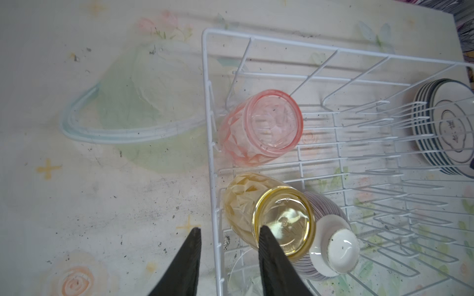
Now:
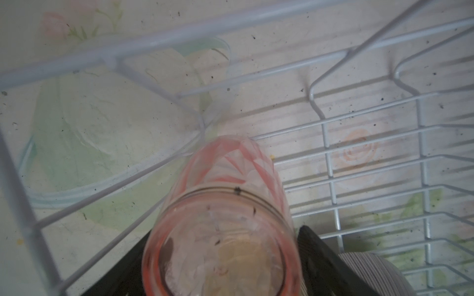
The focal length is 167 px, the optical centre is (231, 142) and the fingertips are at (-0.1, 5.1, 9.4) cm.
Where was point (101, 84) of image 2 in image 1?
[167, 65]
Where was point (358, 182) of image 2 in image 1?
[310, 158]
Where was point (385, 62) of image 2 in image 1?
[318, 96]
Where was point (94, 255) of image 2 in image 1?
[116, 191]
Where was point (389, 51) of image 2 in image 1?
[319, 92]
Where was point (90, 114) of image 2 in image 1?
[153, 80]
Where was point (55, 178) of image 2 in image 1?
[106, 118]
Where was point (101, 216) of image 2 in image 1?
[136, 156]
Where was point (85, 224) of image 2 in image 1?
[119, 161]
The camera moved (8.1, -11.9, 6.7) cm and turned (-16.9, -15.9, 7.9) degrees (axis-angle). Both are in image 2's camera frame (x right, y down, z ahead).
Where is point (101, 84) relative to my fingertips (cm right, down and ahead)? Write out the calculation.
Same point in image 1: (167, 65)
Lens distortion: small
Corrected for the turn = (167, 65) rotated by (16.9, 15.9, -7.9) degrees = (195, 12)
Disparity in x = 195 − 101 = 94 px
Pixels from centre = 195 − 231 = -36 px
Depth = (focal length × move right − pixels from centre × move ahead) / disparity = (167 × 8.1 − (-36) × 6.7) / 94 = (1352.7 − (-241.2)) / 94 = 1593.9 / 94 = 17.0 cm
Right of the camera ≈ -13.2 cm
Down from the camera ≈ -5.5 cm
Offset = (right, down, depth) − fingertips = (-13.2, -5.5, 17.0) − (-0.1, 5.1, 9.4) = (-13.1, -10.6, 7.6) cm
Between the fingers? no
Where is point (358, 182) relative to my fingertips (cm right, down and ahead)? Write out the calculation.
Same point in image 1: (310, 158)
Lens distortion: small
Corrected for the turn = (310, 158) rotated by (16.9, 15.9, -7.9) degrees = (379, 89)
Disparity in y = 89 − 182 = -93 px
Pixels from centre = 89 − 142 = -53 px
Depth = (focal length × move down − pixels from centre × move ahead) / disparity = (167 × (-11.9) − (-53) × 6.7) / (-93) = (-1987.3 − (-355.1)) / (-93) = -1632.2 / (-93) = 17.6 cm
Right of the camera ≈ 13.5 cm
Down from the camera ≈ 4.0 cm
Offset = (right, down, depth) − fingertips = (13.5, 4.0, 17.6) − (-0.1, 5.1, 9.4) = (13.6, -1.1, 8.2) cm
Between the fingers? no
